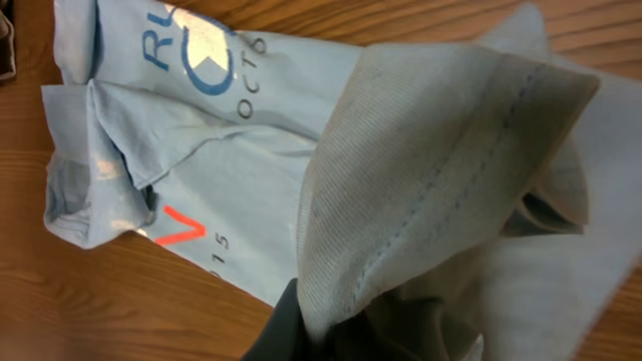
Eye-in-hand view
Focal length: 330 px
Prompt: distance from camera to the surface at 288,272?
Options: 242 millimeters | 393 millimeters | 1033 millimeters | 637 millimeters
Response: 242 millimeters

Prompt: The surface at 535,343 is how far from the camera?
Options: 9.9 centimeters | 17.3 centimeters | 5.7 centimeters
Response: 17.3 centimeters

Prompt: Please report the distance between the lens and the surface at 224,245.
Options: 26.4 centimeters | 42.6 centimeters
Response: 26.4 centimeters

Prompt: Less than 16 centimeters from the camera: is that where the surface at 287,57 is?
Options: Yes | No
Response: No

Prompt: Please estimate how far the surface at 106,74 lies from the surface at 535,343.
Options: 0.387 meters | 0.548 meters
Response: 0.387 meters

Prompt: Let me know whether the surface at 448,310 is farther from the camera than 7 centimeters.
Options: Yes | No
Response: Yes

